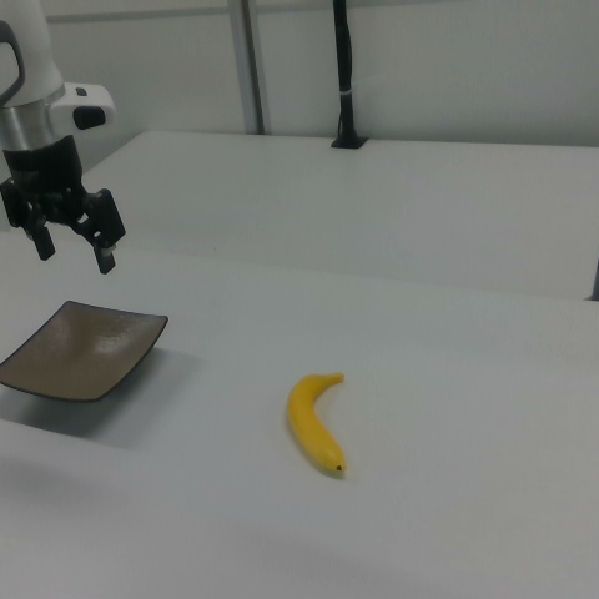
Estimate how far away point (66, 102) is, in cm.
76.5
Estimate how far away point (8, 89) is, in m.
0.69
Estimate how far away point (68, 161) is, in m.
0.81
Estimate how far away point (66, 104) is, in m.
0.77
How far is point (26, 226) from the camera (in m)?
0.89
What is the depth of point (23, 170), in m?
0.80
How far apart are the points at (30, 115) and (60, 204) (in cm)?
11.6
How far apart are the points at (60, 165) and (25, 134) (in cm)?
5.2
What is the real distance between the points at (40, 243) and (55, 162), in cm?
14.5
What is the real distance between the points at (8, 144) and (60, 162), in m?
0.06
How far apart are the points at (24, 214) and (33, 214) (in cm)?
4.9
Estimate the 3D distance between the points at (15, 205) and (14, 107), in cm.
16.4
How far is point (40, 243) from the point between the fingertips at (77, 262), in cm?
5.0
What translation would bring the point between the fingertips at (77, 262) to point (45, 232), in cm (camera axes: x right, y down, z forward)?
-4.0, -3.6, 0.4
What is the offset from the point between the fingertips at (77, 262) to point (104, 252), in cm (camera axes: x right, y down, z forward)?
4.0, -0.9, -4.6
